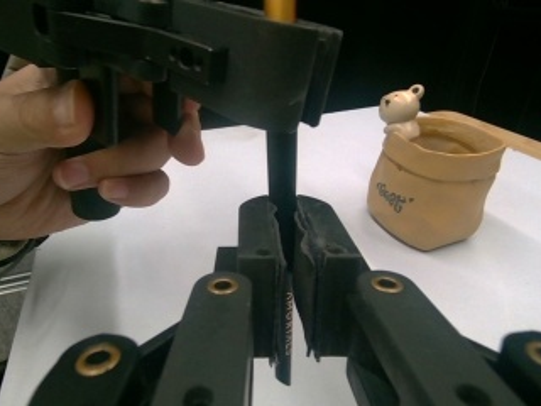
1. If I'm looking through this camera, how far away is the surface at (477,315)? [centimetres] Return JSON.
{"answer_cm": 22.4}
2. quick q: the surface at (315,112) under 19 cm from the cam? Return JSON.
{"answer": true}
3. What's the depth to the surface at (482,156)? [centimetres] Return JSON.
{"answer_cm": 23.5}
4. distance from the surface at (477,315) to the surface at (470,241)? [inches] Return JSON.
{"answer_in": 3.1}
